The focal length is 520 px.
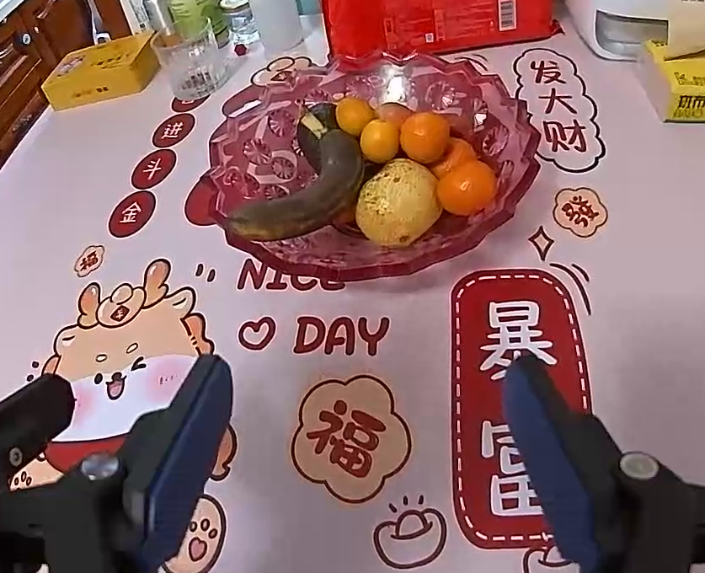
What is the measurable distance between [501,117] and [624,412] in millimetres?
263

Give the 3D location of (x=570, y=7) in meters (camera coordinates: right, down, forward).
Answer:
(0.281, -0.352, 0.546)

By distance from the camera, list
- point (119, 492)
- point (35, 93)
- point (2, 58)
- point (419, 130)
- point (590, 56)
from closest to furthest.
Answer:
point (119, 492)
point (419, 130)
point (590, 56)
point (2, 58)
point (35, 93)

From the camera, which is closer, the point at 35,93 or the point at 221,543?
the point at 221,543

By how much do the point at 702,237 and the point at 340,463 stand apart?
350mm

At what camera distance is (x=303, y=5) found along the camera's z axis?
0.71 metres

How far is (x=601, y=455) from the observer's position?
8.5 centimetres

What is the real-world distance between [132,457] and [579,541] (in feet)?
0.26

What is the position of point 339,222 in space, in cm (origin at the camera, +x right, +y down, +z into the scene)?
(-1.1, -5.4, 43.1)

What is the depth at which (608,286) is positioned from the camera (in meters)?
0.37

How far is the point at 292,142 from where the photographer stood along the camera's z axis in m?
0.48

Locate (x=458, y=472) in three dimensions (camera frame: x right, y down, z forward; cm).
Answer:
(6.7, 12.1, 31.3)

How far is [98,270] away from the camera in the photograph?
46.6 centimetres

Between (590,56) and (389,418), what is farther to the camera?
(590,56)

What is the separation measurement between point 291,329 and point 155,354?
0.12 meters

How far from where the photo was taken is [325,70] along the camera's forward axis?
0.48 metres

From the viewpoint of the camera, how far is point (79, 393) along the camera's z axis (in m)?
0.39

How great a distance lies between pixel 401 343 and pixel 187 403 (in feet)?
0.92

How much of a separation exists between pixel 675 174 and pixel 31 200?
73.1cm

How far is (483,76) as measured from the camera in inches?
16.83

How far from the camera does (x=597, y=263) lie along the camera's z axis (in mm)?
380

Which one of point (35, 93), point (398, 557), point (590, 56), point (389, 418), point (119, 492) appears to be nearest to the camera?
point (119, 492)

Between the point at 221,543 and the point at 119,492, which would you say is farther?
the point at 221,543
